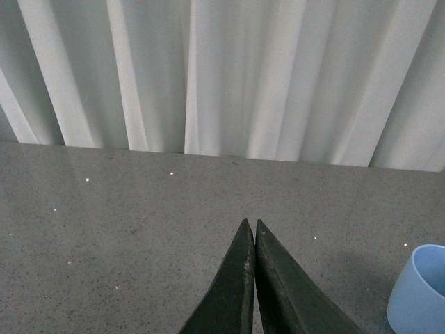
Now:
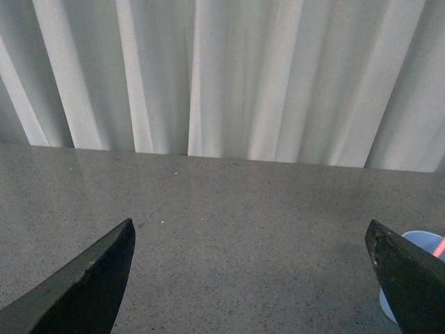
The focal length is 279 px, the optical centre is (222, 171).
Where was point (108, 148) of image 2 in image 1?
[100, 146]
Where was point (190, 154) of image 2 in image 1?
[186, 152]
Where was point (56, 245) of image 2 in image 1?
[43, 254]
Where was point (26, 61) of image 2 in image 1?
[9, 54]
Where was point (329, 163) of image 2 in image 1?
[333, 162]
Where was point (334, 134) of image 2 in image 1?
[337, 132]
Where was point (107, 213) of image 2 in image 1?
[98, 218]
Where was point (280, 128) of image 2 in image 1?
[281, 126]
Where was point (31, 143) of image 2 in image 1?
[19, 141]
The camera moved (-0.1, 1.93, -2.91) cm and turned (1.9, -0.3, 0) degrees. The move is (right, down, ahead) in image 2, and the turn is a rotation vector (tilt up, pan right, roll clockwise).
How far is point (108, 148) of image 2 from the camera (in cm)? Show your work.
Match in image 1: (100, 146)
Lens distortion: small
Without the rotation = (100, 146) rotated by (-1.9, 0.3, 0) degrees = (102, 155)
Shift in y = 155 - 148 = 7 px, too small to triangulate
Depth: about 69.8 cm
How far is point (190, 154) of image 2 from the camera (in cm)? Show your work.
Match in image 1: (186, 152)
Lens distortion: small
Without the rotation = (186, 152) rotated by (-1.9, 0.3, 0) degrees = (188, 161)
Shift in y = 161 - 154 = 7 px, too small to triangulate
Depth: about 68.1 cm
